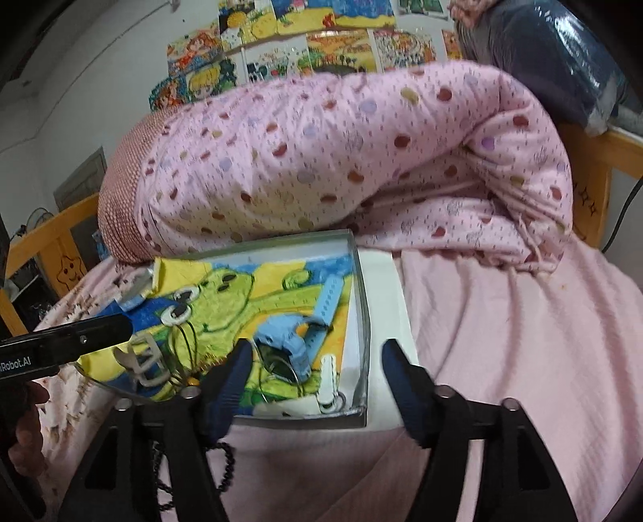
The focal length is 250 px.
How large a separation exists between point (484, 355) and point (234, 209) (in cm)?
32.3

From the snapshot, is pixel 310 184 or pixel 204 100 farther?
pixel 204 100

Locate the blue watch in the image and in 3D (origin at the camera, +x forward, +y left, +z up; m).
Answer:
(289, 341), at (0.160, 0.019, -0.041)

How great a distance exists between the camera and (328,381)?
17.9 centimetres

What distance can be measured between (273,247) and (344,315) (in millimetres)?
161

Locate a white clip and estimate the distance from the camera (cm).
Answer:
(328, 377), 18.4 cm

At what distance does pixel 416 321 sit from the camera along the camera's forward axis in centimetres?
21.8

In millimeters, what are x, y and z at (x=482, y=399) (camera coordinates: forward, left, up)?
(127, -114, -83)

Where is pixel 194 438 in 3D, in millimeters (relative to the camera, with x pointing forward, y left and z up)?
(53, 35, -45)

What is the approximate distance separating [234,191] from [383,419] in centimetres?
29.3

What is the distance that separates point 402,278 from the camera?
0.286m

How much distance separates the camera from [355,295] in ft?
0.862

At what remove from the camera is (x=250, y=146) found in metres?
0.271

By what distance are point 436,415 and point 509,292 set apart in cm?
21.8

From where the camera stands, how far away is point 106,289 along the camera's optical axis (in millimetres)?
378

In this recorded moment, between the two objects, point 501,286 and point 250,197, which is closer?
point 501,286

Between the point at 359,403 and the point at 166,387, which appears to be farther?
the point at 166,387

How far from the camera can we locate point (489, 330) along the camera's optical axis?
0.570 feet

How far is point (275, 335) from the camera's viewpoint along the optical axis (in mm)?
162
